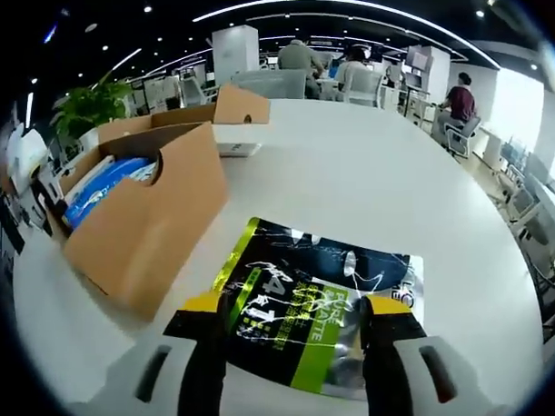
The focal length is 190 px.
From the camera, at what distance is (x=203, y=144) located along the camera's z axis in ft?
0.499

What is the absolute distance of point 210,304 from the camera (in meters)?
0.088

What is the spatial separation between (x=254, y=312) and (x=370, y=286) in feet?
0.281

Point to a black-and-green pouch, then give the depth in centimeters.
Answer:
[313, 299], 12.0 centimeters

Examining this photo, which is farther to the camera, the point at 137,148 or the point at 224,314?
the point at 137,148

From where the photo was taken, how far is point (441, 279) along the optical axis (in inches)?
4.55

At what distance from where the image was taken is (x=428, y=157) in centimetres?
30.2

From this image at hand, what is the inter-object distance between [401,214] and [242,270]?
0.175 m

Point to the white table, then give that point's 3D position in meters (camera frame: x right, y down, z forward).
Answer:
(363,181), at (0.112, -0.036, 0.232)

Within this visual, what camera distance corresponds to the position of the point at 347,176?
0.241m

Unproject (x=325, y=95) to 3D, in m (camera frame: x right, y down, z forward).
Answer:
(0.632, -1.523, 2.221)

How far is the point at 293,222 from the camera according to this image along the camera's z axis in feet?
0.595

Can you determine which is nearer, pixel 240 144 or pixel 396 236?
pixel 396 236

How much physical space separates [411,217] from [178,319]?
8.97 inches

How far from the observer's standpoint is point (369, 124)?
17.58 inches

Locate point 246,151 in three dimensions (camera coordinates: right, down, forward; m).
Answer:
(-0.052, -0.094, 0.306)

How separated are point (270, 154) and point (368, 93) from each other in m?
2.241

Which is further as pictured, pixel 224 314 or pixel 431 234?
pixel 431 234

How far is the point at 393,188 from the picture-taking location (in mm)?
219
